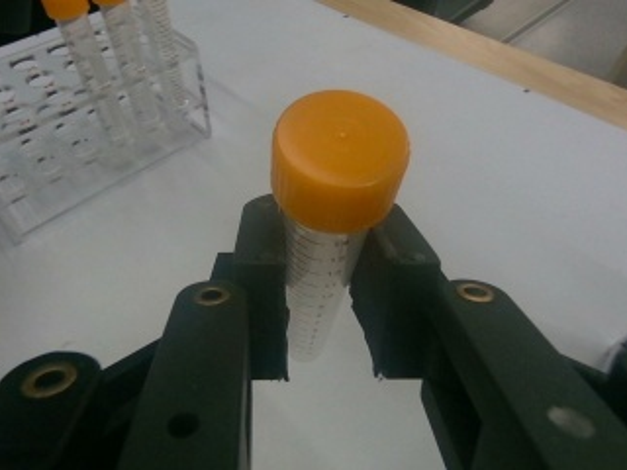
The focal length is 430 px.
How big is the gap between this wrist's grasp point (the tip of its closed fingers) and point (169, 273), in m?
0.158

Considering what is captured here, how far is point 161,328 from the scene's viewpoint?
22.3 centimetres

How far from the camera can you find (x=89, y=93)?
0.241m

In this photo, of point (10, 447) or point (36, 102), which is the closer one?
point (10, 447)

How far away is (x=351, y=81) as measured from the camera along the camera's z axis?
0.372 metres

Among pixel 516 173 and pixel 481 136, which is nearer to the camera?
pixel 516 173

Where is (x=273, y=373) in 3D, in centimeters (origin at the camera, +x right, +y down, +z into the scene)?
(-0.8, 2.7, 8.3)

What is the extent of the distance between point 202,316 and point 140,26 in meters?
0.261

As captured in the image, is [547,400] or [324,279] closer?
[547,400]

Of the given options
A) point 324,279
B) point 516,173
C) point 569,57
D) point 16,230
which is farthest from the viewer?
point 569,57

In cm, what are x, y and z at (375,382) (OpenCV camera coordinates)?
(3.0, 7.3, 21.1)

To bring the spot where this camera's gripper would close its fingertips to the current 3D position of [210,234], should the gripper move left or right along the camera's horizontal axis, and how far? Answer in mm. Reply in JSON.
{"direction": "left", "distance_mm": 66}

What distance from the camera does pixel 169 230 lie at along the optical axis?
264 mm

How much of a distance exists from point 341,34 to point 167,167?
23.6cm

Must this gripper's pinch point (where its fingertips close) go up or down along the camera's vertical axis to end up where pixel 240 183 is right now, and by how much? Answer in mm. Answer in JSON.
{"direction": "up", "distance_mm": 44}

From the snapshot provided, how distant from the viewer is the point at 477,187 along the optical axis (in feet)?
0.979

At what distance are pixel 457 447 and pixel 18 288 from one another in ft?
0.829

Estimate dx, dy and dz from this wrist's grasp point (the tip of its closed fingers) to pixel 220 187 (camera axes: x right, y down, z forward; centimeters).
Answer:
(-6.6, -4.1, 17.6)

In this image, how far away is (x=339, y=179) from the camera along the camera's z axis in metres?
0.066

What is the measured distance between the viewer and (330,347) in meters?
0.221

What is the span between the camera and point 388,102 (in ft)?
1.165

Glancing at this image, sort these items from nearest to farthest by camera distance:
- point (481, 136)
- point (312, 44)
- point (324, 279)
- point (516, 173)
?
point (324, 279)
point (516, 173)
point (481, 136)
point (312, 44)

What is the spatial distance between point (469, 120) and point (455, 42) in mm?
166

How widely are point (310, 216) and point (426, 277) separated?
0.024 m

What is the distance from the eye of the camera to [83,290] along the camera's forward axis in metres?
0.234

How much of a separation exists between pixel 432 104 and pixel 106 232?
26.8cm

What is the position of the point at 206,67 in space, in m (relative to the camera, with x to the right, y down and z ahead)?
(-0.097, -0.152, 0.380)
